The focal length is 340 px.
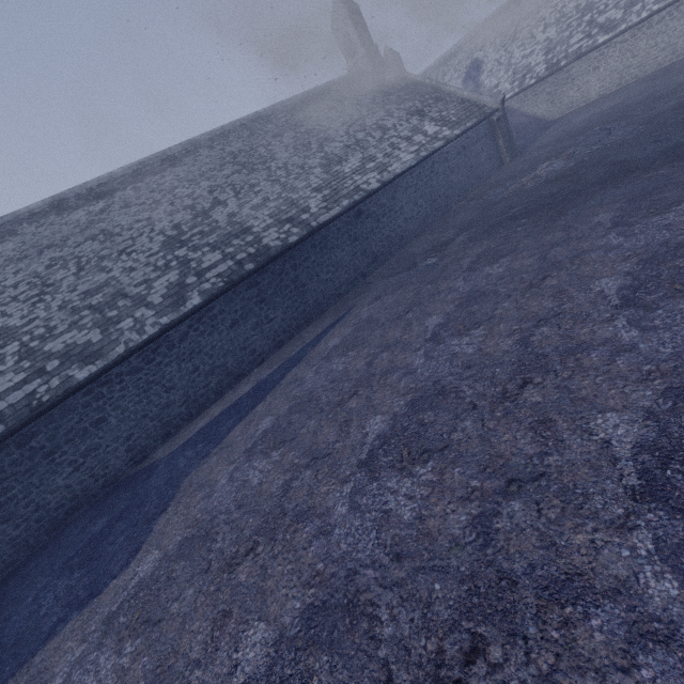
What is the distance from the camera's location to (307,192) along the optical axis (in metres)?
14.3

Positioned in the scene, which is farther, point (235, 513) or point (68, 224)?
point (68, 224)

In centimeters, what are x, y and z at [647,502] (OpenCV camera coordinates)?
(274, 144, 307)

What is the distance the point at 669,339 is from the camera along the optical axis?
4.37 metres

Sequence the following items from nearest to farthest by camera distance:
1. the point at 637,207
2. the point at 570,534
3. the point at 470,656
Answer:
the point at 470,656 → the point at 570,534 → the point at 637,207

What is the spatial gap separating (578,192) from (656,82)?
14.4 meters

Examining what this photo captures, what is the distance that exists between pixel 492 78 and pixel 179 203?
27939 mm

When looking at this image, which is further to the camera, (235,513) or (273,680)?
(235,513)

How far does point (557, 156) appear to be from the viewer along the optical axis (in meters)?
15.3

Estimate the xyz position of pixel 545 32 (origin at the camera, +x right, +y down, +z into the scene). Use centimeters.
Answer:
(1449, -2202, 2434)

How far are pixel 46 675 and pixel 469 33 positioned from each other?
44.2m

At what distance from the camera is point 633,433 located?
363 centimetres

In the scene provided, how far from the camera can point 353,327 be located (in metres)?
10.6

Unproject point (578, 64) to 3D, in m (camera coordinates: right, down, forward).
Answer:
(15.53, -18.20, 22.44)

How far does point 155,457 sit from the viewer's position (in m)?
9.99

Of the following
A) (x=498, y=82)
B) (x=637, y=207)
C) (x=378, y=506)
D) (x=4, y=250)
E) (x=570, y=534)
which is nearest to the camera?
(x=570, y=534)

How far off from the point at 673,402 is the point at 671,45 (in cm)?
2796

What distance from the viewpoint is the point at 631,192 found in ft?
27.7

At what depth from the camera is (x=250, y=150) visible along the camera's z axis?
53.5ft

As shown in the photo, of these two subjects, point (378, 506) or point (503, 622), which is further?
point (378, 506)

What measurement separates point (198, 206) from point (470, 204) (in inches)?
478

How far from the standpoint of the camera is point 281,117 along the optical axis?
18.3m

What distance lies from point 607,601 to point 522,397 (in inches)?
99.6
